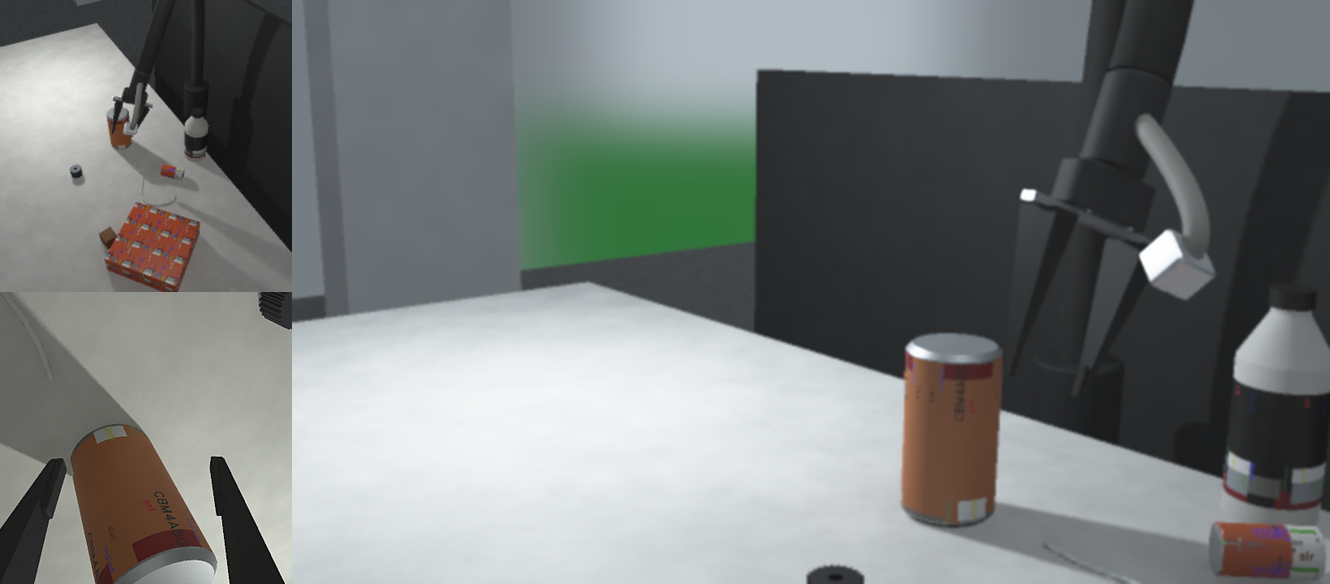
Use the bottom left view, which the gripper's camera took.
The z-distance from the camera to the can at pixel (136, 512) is 16.9 cm.
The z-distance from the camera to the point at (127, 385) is 22.5 cm.
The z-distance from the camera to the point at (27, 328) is 18.1 cm.
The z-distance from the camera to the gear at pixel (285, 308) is 20.0 cm.
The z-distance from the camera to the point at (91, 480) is 20.0 cm.
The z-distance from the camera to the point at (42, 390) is 20.9 cm.
